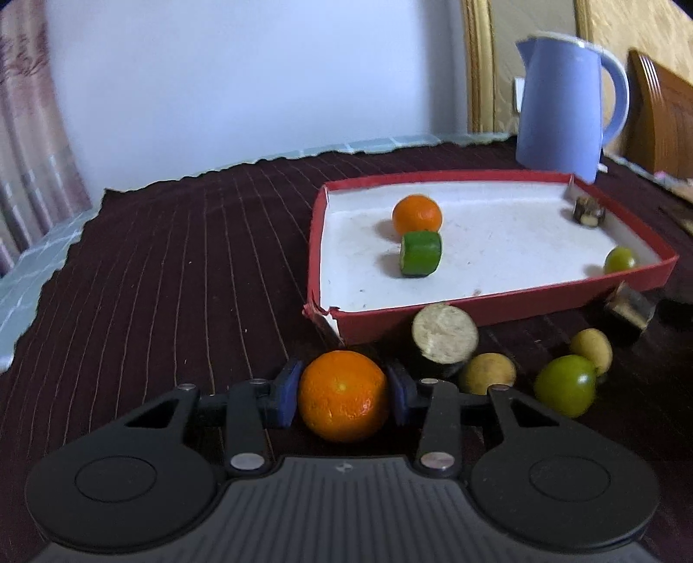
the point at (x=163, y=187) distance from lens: 0.530 m
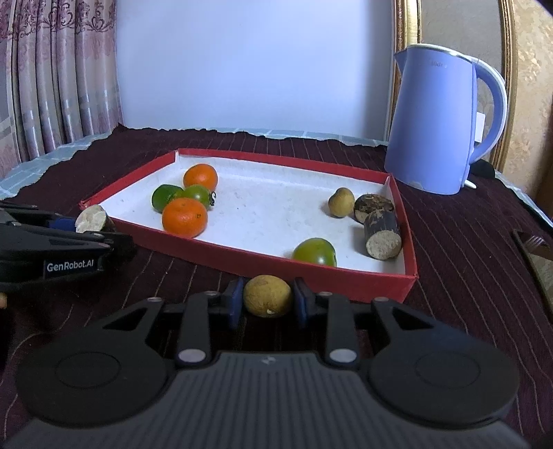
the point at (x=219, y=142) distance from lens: 0.532 m
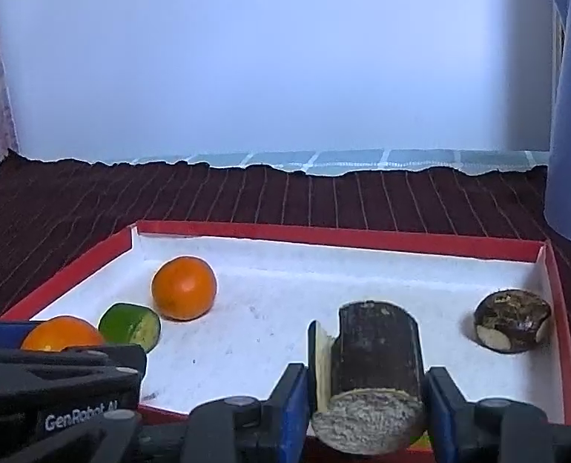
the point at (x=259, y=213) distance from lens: 0.531 m
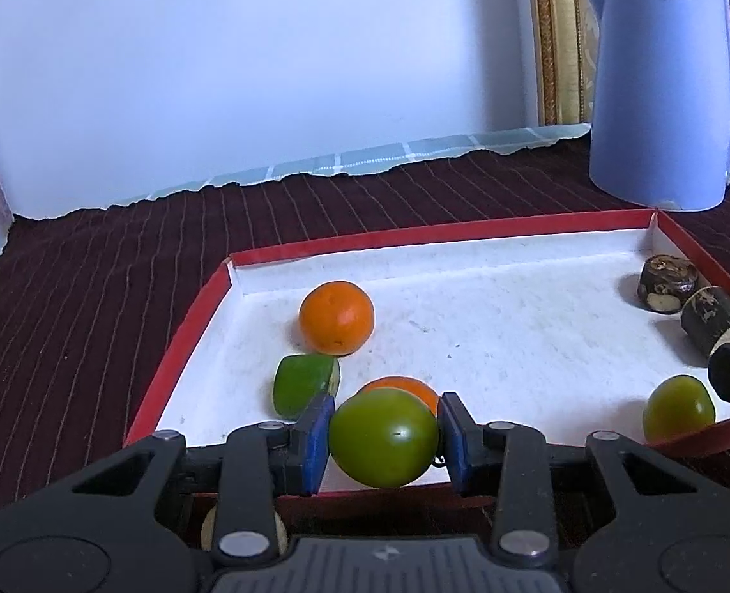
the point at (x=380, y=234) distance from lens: 0.324 m
